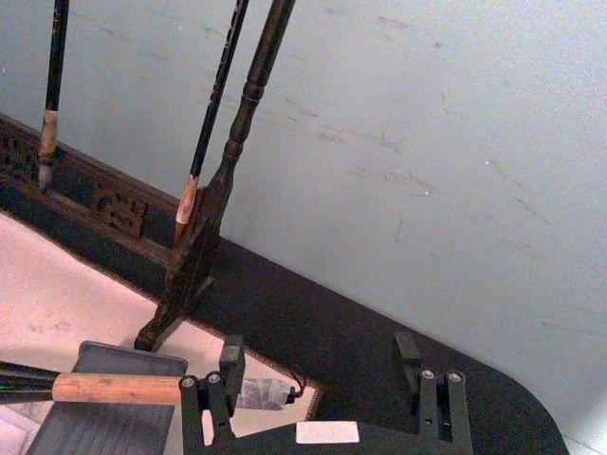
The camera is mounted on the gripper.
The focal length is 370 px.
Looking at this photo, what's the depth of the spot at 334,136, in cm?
Approx. 40.5 cm.
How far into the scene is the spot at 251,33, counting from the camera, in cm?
Approx. 39.2 cm.
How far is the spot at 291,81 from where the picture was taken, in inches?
Approx. 15.6 in.
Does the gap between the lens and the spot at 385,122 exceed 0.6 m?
No.
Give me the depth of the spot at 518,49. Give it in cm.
Approx. 33.5 cm.
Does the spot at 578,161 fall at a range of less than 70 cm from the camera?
Yes.
